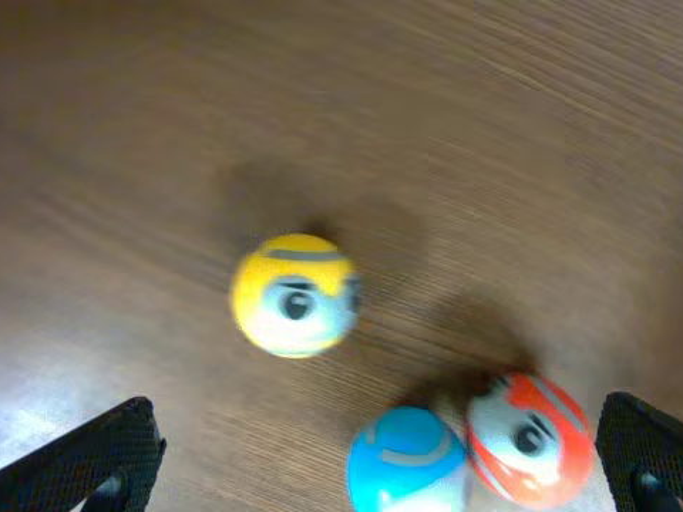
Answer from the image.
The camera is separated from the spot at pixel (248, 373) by 10.3 inches.
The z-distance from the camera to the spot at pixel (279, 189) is 10.2 inches.
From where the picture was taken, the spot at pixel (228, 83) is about 10.2 inches away.
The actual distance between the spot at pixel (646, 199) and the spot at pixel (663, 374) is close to 3.9 inches.
